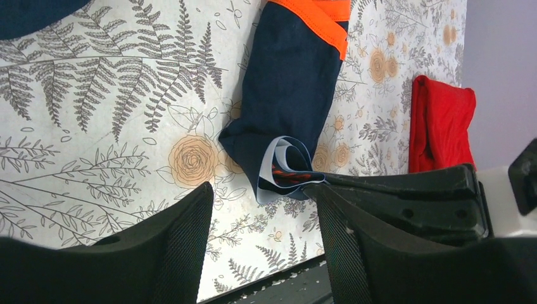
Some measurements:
How far away along the pointing direction is the red cloth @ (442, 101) from the gripper fingertips? (in centimetres)
=> About 28.0 cm.
What's the sideways correction so the jaws line up with the navy fabric @ (295, 63)? (in centimetres)
=> Right: 2.4 cm.
Should the end effector go left or right so it's aligned with the red cloth?
=> Right.
How far are the fingers' ends from the orange waistband @ (319, 12)? (in centimetres)
=> About 18.0 cm.
remaining gripper advance to the navy fabric @ (295, 63)? (in centimetres)
=> About 13.2 cm.
